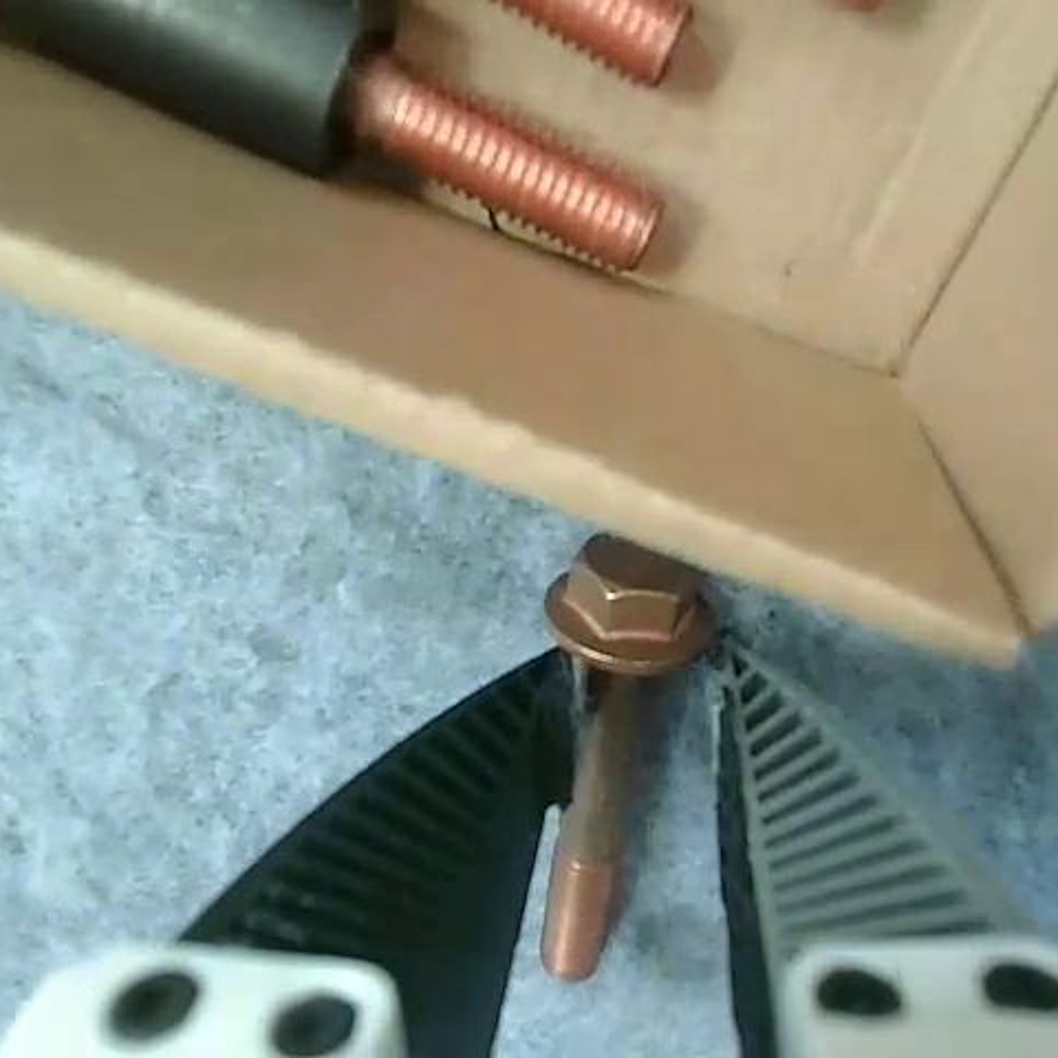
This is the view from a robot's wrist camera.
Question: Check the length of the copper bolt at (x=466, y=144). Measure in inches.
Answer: 1.2

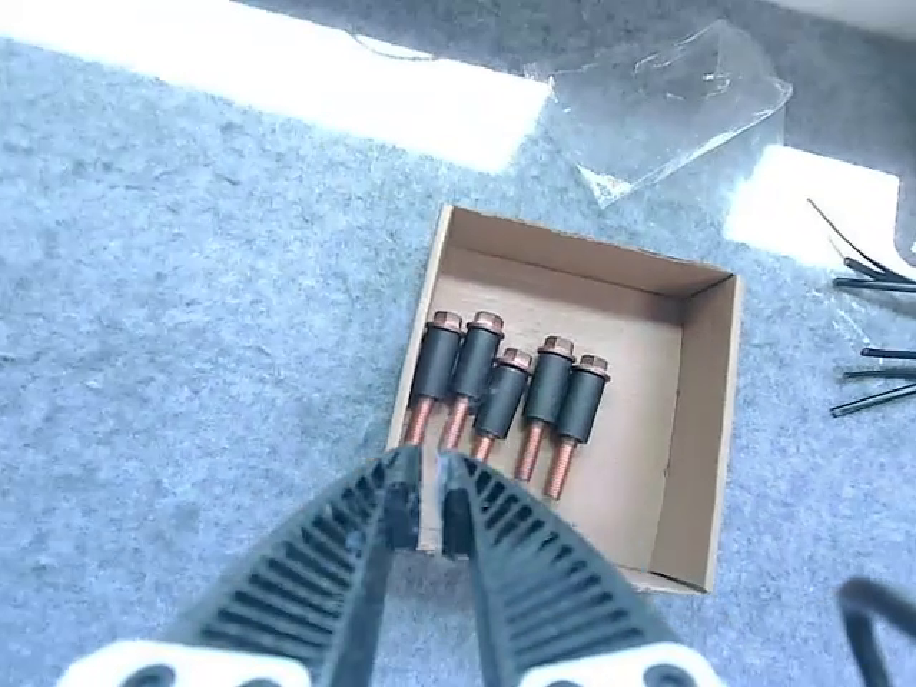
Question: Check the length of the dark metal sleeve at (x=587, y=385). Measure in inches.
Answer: 1.3

